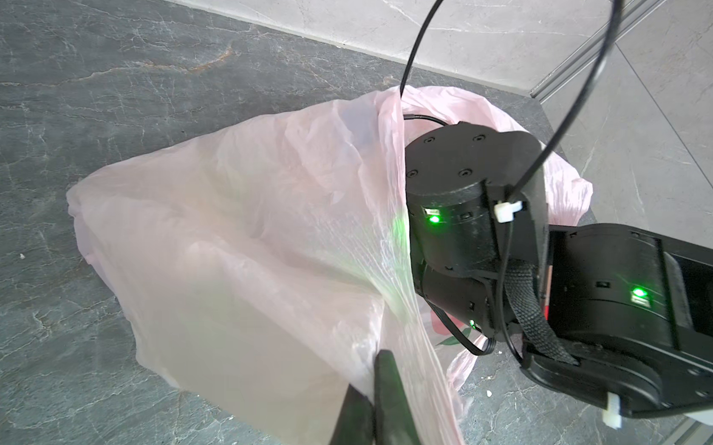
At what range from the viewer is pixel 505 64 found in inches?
25.94

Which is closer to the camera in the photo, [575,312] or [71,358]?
[575,312]

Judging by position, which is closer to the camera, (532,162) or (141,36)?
(532,162)

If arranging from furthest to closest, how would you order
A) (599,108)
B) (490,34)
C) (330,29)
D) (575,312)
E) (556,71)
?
1. (556,71)
2. (599,108)
3. (490,34)
4. (330,29)
5. (575,312)

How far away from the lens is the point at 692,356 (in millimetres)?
105

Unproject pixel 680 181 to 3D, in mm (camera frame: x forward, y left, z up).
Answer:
(544, -677, 80)

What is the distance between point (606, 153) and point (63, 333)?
975 mm

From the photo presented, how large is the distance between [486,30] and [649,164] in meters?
0.460

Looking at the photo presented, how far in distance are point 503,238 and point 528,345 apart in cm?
5.7

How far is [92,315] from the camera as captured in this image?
0.870ft

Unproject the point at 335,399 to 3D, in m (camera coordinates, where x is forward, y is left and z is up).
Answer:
(0.117, 0.008, -0.065)

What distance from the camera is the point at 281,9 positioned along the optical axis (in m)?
0.465

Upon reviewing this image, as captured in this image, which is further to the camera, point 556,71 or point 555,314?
point 556,71

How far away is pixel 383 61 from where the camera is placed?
1.775 ft

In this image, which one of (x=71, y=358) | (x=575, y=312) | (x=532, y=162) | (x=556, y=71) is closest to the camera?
(x=532, y=162)

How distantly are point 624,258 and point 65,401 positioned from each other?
1.279ft

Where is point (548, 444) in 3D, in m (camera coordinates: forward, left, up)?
(0.379, -0.258, -0.278)

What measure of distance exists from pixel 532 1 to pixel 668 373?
661 mm

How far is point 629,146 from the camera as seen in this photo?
61.2cm

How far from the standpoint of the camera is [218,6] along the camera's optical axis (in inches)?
17.37

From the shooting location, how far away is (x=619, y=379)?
0.388 feet

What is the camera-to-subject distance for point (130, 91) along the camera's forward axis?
34.5cm

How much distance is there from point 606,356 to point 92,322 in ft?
1.199
